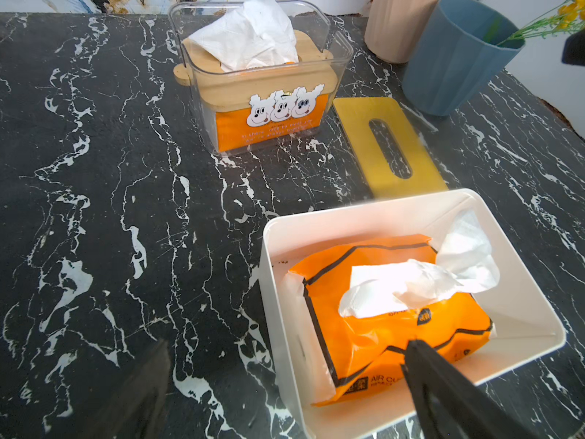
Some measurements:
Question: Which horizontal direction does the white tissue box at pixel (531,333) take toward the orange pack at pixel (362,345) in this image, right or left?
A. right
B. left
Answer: B

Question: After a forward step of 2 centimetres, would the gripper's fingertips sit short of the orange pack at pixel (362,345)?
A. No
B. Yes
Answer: B

